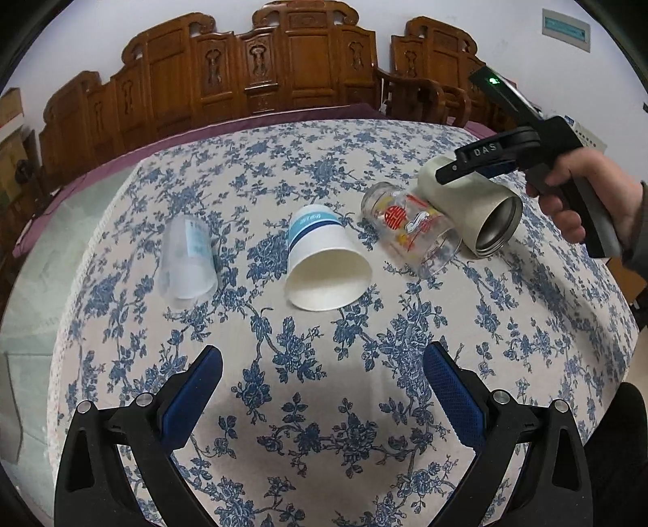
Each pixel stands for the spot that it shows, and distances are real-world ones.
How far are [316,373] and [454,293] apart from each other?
16.1 cm

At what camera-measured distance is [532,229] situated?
1.027 ft

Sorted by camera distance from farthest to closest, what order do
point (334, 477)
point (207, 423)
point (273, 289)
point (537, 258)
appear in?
1. point (537, 258)
2. point (273, 289)
3. point (207, 423)
4. point (334, 477)

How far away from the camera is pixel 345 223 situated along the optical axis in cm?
29.7

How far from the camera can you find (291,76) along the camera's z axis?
914 millimetres

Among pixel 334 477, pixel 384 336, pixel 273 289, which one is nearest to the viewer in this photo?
pixel 334 477

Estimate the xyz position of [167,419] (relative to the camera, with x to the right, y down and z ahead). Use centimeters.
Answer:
(-5.1, 4.7, 5.9)

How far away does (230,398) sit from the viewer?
170 millimetres

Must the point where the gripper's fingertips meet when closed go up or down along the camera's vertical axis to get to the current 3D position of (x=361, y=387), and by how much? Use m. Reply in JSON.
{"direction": "down", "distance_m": 0.052}

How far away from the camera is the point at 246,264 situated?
256 mm

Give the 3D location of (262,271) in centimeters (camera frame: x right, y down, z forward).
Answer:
(-6.2, -0.4, 25.0)

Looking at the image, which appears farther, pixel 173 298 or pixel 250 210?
pixel 250 210

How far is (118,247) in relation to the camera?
276 millimetres

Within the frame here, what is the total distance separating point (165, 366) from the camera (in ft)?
0.594

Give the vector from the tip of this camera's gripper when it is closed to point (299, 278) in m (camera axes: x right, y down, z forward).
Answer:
(-0.019, -0.033, 0.064)

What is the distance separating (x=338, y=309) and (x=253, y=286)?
0.086 metres

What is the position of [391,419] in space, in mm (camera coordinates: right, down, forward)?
(51, 109, 161)

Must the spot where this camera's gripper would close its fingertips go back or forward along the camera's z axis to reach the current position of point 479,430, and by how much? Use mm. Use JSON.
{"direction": "back", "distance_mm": 73}

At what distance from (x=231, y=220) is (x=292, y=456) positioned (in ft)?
0.897

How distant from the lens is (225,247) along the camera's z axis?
0.271m

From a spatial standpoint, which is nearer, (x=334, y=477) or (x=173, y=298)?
(x=334, y=477)

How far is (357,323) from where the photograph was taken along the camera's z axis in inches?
8.43

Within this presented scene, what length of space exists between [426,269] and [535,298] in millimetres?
160

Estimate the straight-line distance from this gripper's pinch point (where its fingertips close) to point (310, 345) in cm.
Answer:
7.5

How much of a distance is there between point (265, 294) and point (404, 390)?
15.1 centimetres

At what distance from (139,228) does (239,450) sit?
333 mm

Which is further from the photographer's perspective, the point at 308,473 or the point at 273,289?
the point at 273,289
